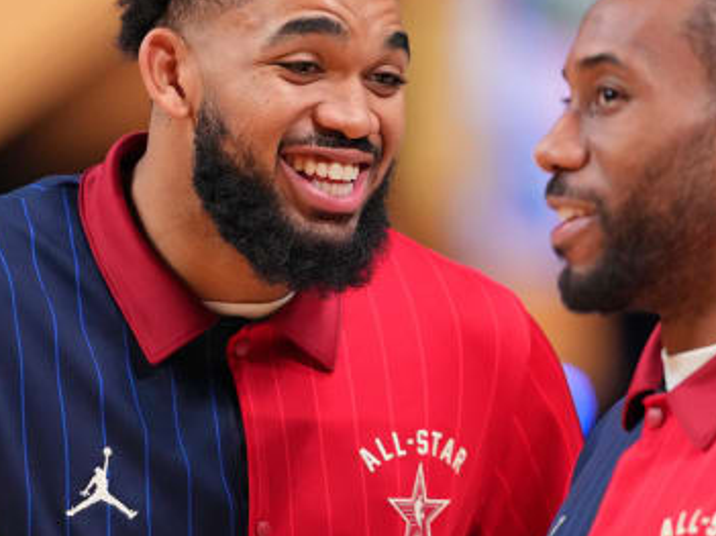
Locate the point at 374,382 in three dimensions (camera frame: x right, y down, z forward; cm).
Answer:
(3, 18, 597)

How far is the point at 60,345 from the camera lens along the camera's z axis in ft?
18.4

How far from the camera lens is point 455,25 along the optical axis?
13881 millimetres

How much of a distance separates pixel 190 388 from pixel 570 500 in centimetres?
79

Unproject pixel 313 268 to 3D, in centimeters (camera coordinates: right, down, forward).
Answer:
(-7, 0, 574)

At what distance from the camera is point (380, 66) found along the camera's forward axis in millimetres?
5778

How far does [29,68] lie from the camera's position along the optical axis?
14.3 m

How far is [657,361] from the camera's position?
16.6 ft

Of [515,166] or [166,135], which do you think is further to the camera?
[515,166]

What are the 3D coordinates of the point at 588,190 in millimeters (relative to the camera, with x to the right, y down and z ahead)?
(293, -99, 4843)

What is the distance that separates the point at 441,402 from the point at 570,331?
7.63 metres

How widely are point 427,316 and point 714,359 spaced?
1565mm

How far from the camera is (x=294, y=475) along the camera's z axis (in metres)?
5.70

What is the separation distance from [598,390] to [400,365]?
754 centimetres

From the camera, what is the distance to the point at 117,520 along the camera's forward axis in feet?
17.9

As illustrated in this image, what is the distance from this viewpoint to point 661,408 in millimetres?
4921

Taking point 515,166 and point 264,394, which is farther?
point 515,166

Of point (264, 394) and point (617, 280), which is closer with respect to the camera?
point (617, 280)

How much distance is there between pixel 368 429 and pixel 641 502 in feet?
4.18

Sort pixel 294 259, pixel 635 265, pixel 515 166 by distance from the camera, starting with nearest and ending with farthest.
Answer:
1. pixel 635 265
2. pixel 294 259
3. pixel 515 166

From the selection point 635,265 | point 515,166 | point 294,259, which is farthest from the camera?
point 515,166

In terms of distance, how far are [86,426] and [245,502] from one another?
0.93ft

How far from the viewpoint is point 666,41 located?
4.70 m
